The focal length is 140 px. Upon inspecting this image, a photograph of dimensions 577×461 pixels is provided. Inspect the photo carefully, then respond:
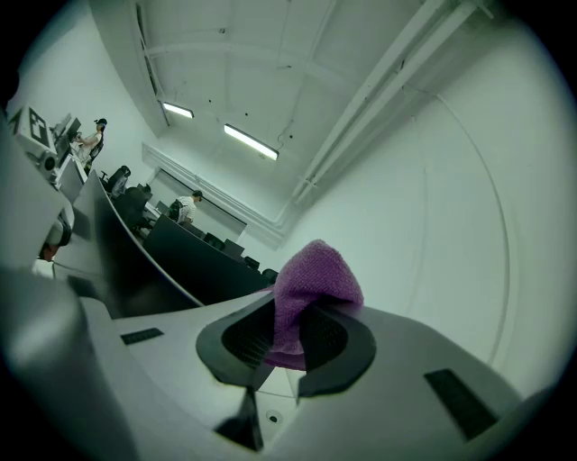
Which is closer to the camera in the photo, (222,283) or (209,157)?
(222,283)

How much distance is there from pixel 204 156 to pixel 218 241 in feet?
11.269

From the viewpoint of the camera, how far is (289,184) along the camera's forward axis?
3759mm

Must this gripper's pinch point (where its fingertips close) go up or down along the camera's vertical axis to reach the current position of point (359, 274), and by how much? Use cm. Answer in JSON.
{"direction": "down", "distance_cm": 21.6}

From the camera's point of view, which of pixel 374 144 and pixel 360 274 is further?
pixel 374 144

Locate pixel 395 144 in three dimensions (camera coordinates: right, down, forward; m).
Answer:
(0.959, -0.728, 0.914)

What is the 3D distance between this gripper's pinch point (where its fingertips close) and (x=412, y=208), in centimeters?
77.3

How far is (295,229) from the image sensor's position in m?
3.256

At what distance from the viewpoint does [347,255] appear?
2.924ft

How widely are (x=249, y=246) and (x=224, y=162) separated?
8.330 ft

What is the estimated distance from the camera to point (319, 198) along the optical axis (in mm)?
2721

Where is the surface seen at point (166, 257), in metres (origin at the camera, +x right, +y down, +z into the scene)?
(-0.543, 0.140, 0.482)

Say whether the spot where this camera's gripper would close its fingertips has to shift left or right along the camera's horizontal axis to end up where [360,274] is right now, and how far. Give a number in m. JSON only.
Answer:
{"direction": "right", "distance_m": 0.408}

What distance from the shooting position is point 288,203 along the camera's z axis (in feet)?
10.803

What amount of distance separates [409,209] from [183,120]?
5.841 m

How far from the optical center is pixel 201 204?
11.707 feet

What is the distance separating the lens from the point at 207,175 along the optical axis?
340.3 centimetres

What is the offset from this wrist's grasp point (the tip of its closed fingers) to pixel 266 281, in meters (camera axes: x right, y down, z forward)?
(-0.096, 0.216, 0.521)

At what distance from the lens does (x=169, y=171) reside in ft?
11.014

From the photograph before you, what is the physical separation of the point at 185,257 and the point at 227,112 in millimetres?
3481

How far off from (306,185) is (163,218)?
273.8 centimetres

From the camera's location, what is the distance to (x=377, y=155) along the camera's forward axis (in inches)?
46.51

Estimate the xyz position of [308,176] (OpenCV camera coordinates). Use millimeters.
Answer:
(380, -901, 2346)

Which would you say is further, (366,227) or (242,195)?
(242,195)

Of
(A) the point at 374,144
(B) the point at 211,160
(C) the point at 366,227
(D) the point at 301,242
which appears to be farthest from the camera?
(B) the point at 211,160

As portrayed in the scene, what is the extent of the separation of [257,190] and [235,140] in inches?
59.13

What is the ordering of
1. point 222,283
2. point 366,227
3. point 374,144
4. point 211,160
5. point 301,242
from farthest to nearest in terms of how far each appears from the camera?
1. point 211,160
2. point 301,242
3. point 374,144
4. point 366,227
5. point 222,283
